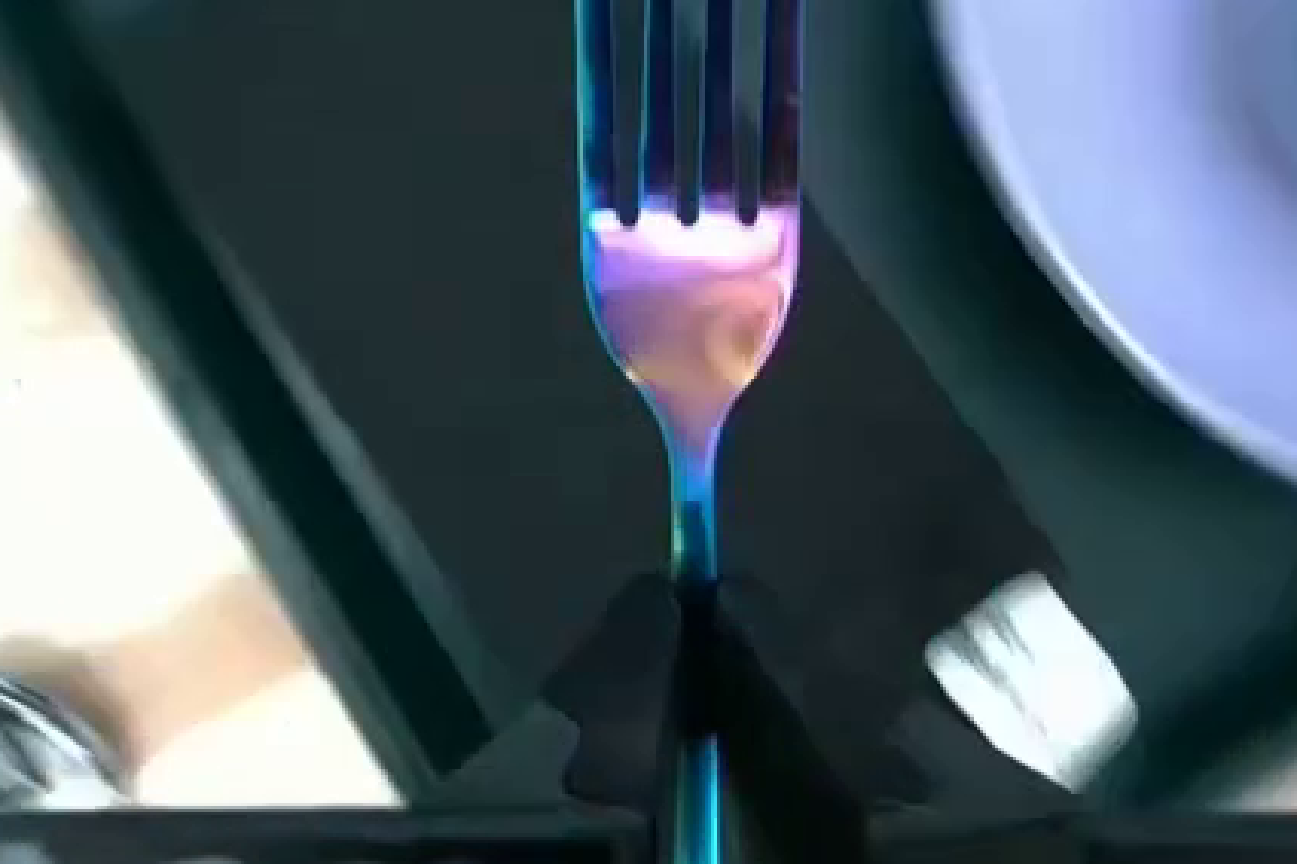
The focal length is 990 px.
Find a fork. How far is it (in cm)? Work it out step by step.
Location: (685, 215)
Opposite edges: (584, 270), (794, 270)
Apparent size = 794 - 584 = 210 px
True size ≈ 2.3 cm
Distance = focal length * true size / apparent size = 990 * 2.3 / 210 = 10.8 cm
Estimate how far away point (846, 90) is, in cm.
24.5
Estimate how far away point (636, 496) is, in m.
0.238
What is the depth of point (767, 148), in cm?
11.1
